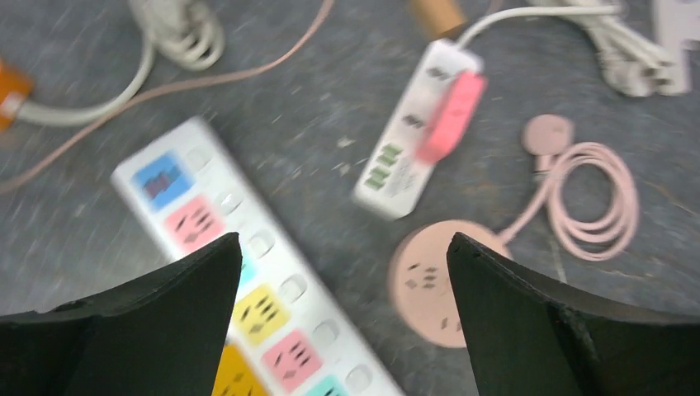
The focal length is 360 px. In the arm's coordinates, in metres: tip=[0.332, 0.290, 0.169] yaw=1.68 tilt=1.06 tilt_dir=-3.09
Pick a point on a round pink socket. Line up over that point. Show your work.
Round pink socket: at (421, 294)
Going straight down, the gripper lands at: (325, 249)
Gap right in the image ~ 0.074 m
Gap up in the image ~ -0.036 m
Image right, in the arm's axes = (cos(yaw), sin(yaw)) = (cos(1.68), sin(1.68)) = (-0.109, 0.994)
Image up, in the arm's axes = (-sin(yaw), cos(yaw)) = (-0.994, -0.109)
Move = gap right * image right + gap up * image up = 0.074 * (-0.109, 0.994) + (-0.036) * (-0.994, -0.109) = (0.028, 0.077) m
Goal = tip + move = (0.332, 0.290) + (0.028, 0.077) = (0.360, 0.367) m
Distance to move = sqrt(0.028**2 + 0.077**2) = 0.082 m
Already lined up (within 0.02 m)? 0.082 >= 0.02, so no
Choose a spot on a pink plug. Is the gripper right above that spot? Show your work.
Pink plug: at (451, 120)
Going straight down, the gripper lands at: (325, 249)
Gap right in the image ~ 0.080 m
Gap up in the image ~ 0.084 m
Image right, in the arm's axes = (cos(yaw), sin(yaw)) = (cos(1.68), sin(1.68)) = (-0.109, 0.994)
Image up, in the arm's axes = (-sin(yaw), cos(yaw)) = (-0.994, -0.109)
Move = gap right * image right + gap up * image up = 0.080 * (-0.109, 0.994) + 0.084 * (-0.994, -0.109) = (-0.092, 0.070) m
Goal = tip + move = (0.332, 0.290) + (-0.092, 0.070) = (0.240, 0.360) m
Distance to move = sqrt((-0.092)**2 + 0.070**2) = 0.116 m
Lined up (within 0.02 m)? 0.116 >= 0.02, so no
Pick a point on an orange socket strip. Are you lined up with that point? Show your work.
Orange socket strip: at (16, 82)
Going straight down, the gripper lands at: (325, 249)
Gap right in the image ~ -0.253 m
Gap up in the image ~ 0.132 m
Image right, in the arm's axes = (cos(yaw), sin(yaw)) = (cos(1.68), sin(1.68)) = (-0.109, 0.994)
Image up, in the arm's axes = (-sin(yaw), cos(yaw)) = (-0.994, -0.109)
Move = gap right * image right + gap up * image up = -0.253 * (-0.109, 0.994) + 0.132 * (-0.994, -0.109) = (-0.104, -0.266) m
Goal = tip + move = (0.332, 0.290) + (-0.104, -0.266) = (0.228, 0.024) m
Distance to move = sqrt((-0.104)**2 + (-0.266)**2) = 0.286 m
Lined up (within 0.02 m)? 0.286 >= 0.02, so no
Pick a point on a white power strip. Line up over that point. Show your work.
White power strip: at (394, 176)
Going straight down, the gripper lands at: (325, 249)
Gap right in the image ~ 0.055 m
Gap up in the image ~ 0.057 m
Image right, in the arm's axes = (cos(yaw), sin(yaw)) = (cos(1.68), sin(1.68)) = (-0.109, 0.994)
Image up, in the arm's axes = (-sin(yaw), cos(yaw)) = (-0.994, -0.109)
Move = gap right * image right + gap up * image up = 0.055 * (-0.109, 0.994) + 0.057 * (-0.994, -0.109) = (-0.063, 0.048) m
Goal = tip + move = (0.332, 0.290) + (-0.063, 0.048) = (0.269, 0.338) m
Distance to move = sqrt((-0.063)**2 + 0.048**2) = 0.079 m
Already lined up (within 0.02 m)? 0.079 >= 0.02, so no
